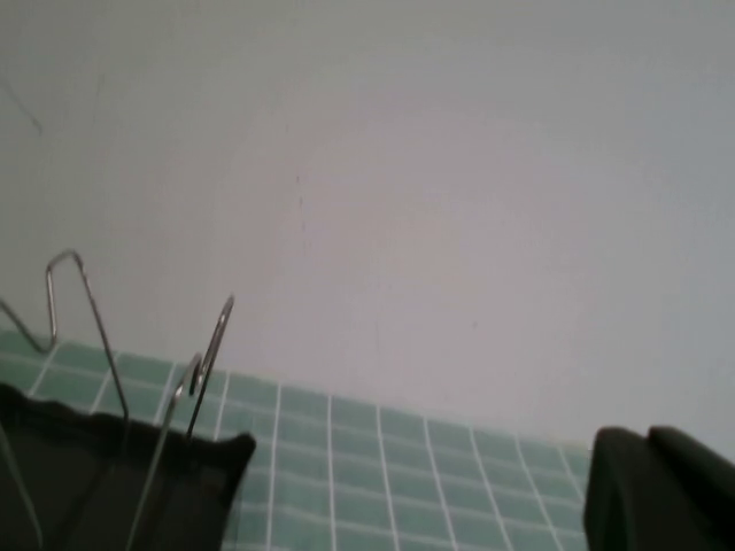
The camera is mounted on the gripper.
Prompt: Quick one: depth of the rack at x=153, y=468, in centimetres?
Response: 50.0 cm

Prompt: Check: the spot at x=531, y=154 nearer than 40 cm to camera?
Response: no

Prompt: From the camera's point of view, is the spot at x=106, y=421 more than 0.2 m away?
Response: yes

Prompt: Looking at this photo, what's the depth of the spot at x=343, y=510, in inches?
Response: 21.3 in

